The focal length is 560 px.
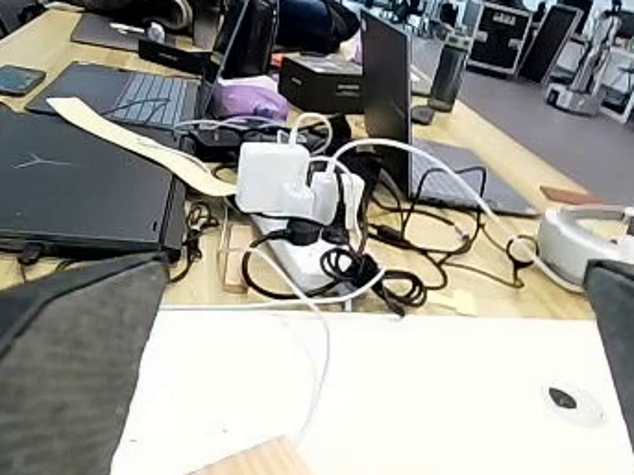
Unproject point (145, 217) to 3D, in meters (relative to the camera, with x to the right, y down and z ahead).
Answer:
(-0.165, -0.019, 0.569)

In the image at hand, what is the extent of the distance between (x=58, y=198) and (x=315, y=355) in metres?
0.295

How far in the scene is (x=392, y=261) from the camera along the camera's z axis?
65.1cm

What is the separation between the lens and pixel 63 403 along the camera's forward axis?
0.235ft

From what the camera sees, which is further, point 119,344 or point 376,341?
point 376,341

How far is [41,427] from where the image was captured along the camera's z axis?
68mm

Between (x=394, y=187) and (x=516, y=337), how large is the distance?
0.356m

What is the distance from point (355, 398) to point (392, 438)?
45mm

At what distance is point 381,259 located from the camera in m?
0.650

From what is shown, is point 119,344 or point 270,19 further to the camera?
point 270,19

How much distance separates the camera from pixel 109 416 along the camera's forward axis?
8.2cm

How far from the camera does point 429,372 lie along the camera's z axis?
47.2cm

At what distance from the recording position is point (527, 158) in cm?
122.7

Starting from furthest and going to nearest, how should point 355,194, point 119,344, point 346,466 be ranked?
point 355,194 → point 346,466 → point 119,344

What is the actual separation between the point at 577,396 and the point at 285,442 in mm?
292

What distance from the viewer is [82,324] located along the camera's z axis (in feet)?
0.250

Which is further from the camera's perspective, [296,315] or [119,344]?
[296,315]

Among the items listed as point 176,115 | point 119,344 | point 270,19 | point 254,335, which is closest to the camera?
point 119,344

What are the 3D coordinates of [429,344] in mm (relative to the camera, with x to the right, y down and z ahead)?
(105, 99, 508)

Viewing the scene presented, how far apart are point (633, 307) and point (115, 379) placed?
7.5 cm

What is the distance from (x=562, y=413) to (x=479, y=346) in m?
0.096

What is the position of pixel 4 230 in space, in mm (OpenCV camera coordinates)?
(-261, -5, 506)

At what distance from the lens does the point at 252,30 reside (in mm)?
1058
